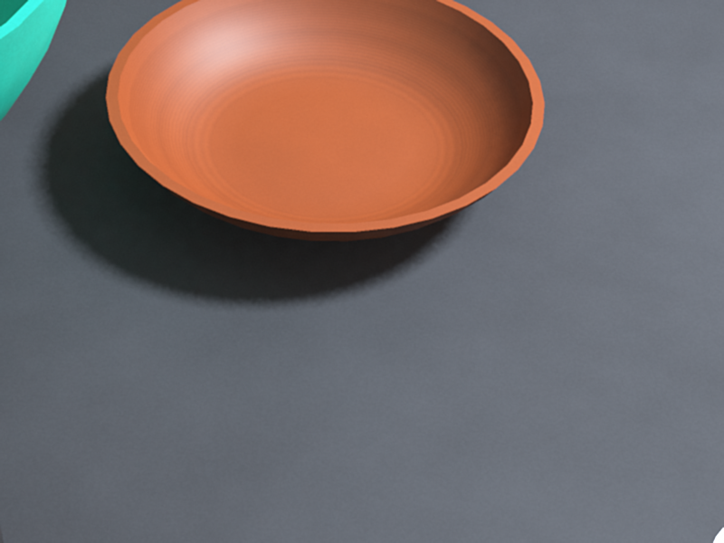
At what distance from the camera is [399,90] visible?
441 millimetres

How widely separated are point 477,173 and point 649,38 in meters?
0.100

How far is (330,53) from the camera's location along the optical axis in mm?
449

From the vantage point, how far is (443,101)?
1.428 feet

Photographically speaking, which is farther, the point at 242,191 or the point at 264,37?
the point at 264,37

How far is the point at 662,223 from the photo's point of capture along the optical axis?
410mm

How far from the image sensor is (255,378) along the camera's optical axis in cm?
36.3

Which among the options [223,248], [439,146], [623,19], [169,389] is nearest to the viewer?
[169,389]

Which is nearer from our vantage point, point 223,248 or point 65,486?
point 65,486

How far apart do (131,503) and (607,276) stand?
135 mm

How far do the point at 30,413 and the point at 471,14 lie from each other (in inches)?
6.77

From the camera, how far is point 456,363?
1.211 feet

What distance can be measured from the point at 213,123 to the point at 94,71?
0.046 metres

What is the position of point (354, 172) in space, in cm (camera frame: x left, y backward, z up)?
(0.2, -41.4, 2.6)

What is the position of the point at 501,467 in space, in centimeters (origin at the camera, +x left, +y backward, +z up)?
(-3.1, -34.6, -4.3)

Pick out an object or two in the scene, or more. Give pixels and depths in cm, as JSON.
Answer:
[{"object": "bowl", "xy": [325, 111], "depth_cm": 43.3}]

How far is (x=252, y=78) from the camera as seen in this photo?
441 millimetres

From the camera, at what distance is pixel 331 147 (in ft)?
1.383
